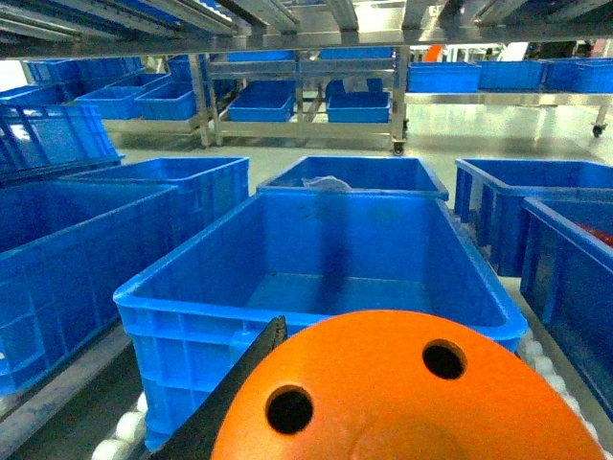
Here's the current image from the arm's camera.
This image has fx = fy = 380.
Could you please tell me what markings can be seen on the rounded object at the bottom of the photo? Two dark round holes
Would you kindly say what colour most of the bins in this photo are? Most of the bins are blue.
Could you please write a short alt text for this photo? Blue plastic bins sit on roller tracks and metal racks, with a rounded orange object in the foreground.
farther from camera: the point at (80, 393) than the rounded orange cap seen at (401, 402)? Reply YES or NO. YES
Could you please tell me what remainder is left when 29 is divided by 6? The remainder is 5.
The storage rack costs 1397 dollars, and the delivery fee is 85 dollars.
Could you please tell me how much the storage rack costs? The storage rack costs 1397 dollars.
